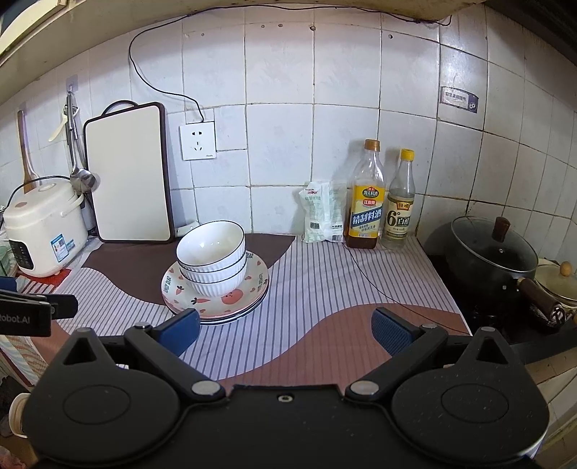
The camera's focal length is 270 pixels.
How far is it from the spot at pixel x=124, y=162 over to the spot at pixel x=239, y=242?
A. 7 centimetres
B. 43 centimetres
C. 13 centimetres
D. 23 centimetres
B
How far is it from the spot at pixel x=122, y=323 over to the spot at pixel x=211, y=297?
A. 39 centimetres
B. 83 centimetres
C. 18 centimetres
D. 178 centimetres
C
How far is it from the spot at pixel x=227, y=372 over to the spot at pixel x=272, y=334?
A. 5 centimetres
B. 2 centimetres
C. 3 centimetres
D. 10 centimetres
D
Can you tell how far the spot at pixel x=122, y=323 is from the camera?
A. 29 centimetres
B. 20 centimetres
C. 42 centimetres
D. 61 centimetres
C
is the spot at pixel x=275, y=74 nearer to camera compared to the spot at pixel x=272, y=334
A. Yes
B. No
B
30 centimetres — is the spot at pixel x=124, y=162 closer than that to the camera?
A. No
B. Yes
A
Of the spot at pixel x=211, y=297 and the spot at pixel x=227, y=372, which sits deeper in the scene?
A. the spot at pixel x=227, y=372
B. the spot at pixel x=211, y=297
B
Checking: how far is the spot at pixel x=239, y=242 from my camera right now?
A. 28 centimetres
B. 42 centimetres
B
